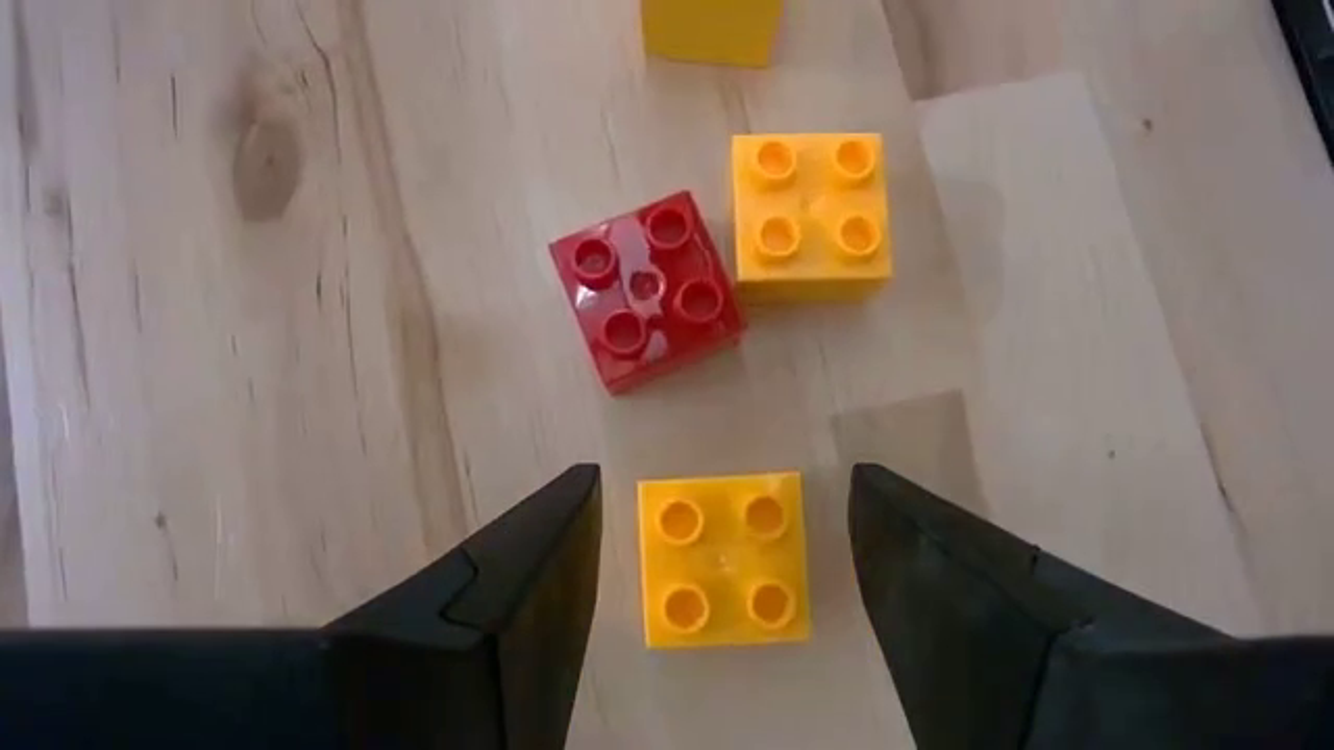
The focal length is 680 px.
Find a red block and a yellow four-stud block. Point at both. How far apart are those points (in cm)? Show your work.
Red block: at (645, 290), depth ~ 13.6 cm
Yellow four-stud block: at (722, 553), depth ~ 12.7 cm
Difference in the image plane ~ 5.3 cm
Depth difference = 13.6 - 12.7 = 0.9 cm
Straight-line distance = sqrt(difference in the image plane**2 + depth difference**2) = sqrt(5.3**2 + 0.9**2) = 5.4 cm
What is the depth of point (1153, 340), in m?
0.16
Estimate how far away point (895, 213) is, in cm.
15.9
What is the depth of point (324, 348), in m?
0.15
